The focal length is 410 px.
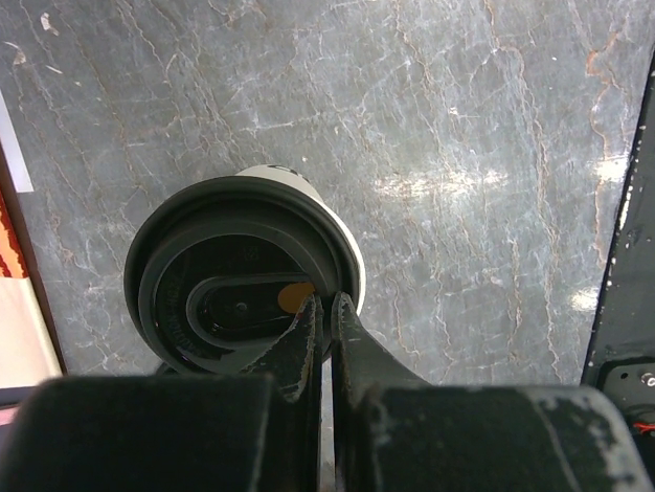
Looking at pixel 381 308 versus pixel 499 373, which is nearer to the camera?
pixel 381 308

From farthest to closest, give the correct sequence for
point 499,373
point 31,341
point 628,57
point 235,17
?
point 499,373
point 31,341
point 628,57
point 235,17

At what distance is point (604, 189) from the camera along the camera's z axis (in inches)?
11.00

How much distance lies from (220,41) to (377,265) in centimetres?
17.0

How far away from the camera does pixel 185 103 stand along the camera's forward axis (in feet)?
0.79

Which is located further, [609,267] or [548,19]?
[609,267]

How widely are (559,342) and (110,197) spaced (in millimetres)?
349

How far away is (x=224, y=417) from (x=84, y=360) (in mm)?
327

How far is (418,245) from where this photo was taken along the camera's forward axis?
28.6 centimetres

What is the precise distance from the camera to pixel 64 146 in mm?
245

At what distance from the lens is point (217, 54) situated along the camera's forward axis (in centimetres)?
23.3

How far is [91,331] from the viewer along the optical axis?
11.53 inches

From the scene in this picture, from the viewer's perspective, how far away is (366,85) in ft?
0.80

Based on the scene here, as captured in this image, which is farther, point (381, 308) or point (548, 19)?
point (381, 308)

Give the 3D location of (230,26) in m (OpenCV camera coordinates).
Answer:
(-0.054, -0.122, 0.228)

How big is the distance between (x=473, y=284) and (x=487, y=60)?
151 millimetres

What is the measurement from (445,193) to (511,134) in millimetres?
55

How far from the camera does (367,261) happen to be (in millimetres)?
287

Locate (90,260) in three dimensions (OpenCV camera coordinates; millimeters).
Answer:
(-157, 9, 273)

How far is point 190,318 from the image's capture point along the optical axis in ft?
0.50

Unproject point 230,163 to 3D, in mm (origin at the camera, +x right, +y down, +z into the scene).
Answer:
(-60, -51, 256)

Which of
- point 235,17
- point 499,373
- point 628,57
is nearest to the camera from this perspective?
point 235,17

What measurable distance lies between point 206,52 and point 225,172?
0.07 metres
